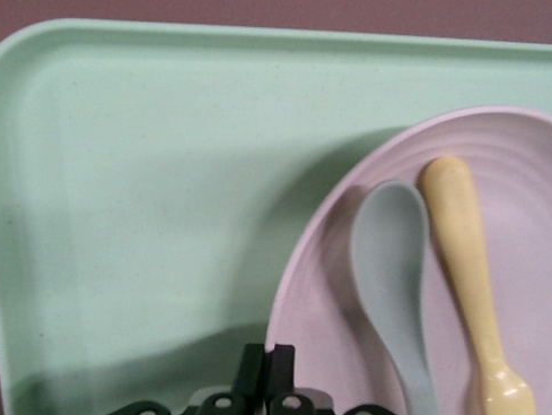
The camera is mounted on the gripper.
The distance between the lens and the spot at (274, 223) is 179 millimeters.
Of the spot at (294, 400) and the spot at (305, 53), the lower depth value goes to the spot at (294, 400).
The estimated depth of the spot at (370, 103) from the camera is 189 millimeters.
